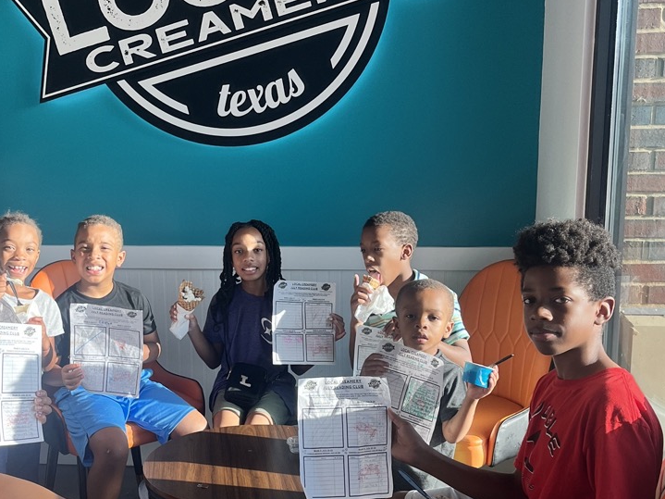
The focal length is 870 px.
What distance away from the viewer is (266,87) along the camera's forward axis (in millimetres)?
3675

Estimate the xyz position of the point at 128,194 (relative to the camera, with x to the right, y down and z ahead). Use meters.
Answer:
(-0.89, -0.24, 3.76)

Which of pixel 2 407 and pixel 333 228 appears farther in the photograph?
pixel 333 228

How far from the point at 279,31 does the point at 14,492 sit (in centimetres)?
224

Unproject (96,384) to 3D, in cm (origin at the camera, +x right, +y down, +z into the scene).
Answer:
(-75, 43, 273)

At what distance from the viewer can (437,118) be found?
369cm

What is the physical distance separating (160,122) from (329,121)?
28.3 inches

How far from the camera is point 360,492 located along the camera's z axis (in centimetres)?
194

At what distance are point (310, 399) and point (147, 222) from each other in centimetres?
201

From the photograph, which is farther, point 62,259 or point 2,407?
point 62,259

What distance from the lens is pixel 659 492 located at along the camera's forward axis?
163 centimetres

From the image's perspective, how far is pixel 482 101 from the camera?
3.67 meters

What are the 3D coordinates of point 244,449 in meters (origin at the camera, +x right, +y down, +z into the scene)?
(-0.25, 0.57, 2.44)

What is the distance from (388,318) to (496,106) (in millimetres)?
1274

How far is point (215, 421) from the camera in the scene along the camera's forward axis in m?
2.95

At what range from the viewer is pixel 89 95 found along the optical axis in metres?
3.71

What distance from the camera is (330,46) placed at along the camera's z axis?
3651mm

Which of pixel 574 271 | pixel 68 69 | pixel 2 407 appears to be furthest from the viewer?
pixel 68 69

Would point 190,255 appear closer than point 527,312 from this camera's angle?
No

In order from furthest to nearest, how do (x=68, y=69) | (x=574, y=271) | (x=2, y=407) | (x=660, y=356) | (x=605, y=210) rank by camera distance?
(x=68, y=69)
(x=605, y=210)
(x=660, y=356)
(x=2, y=407)
(x=574, y=271)

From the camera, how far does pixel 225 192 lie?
3.75 m

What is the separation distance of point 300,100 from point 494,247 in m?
1.02

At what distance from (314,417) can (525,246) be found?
59cm
